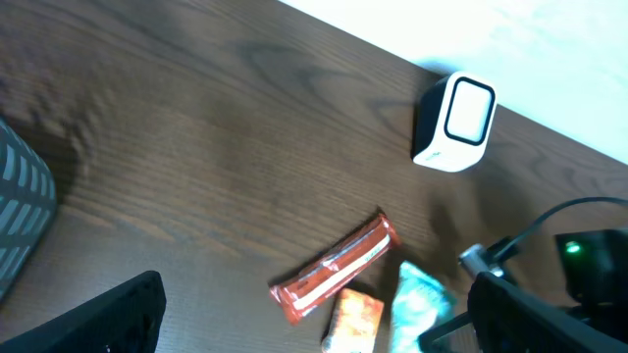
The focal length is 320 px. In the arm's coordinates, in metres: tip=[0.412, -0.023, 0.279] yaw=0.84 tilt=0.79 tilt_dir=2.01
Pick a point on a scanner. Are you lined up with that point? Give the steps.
Scanner: at (456, 122)
Going straight down, the gripper lands at: (218, 267)
Gap right in the image ≈ 0.277 m
Gap up in the image ≈ 0.187 m
Image right, in the arm's axes = (cos(yaw), sin(yaw)) = (cos(0.84), sin(0.84)) = (0.667, 0.745)
Image up, in the arm's axes = (-sin(yaw), cos(yaw)) = (-0.745, 0.667)
Move = gap right × image right + gap up × image up = 0.277 × (0.667, 0.745) + 0.187 × (-0.745, 0.667) = (0.045, 0.331) m
New position = tip + move = (0.412, -0.023) + (0.045, 0.331) = (0.457, 0.308) m
Distance to move = √(0.045² + 0.331²) = 0.334 m
Lined up (within 0.02 m)? 0.334 ≥ 0.02, so no
